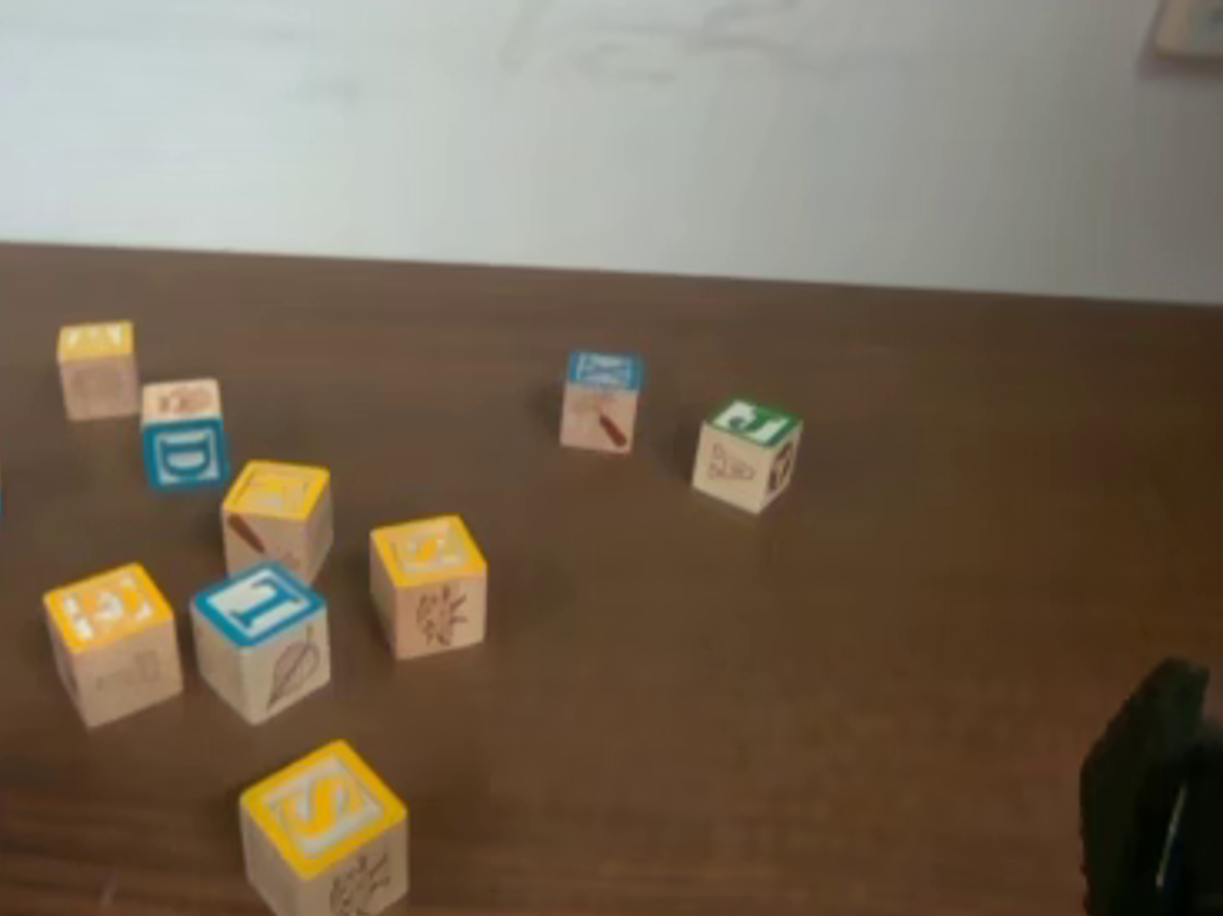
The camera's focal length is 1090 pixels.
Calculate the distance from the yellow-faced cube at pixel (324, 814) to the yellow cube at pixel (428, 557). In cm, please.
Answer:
Estimated: 10.2 centimetres.
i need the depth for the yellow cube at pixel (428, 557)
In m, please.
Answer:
That's 0.346 metres.
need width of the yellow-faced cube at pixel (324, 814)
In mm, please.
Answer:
That'd be about 41 millimetres.
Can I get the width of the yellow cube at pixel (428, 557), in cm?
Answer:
Something like 3.5 centimetres.
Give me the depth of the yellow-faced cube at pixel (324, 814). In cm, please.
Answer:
Around 25.8 centimetres.
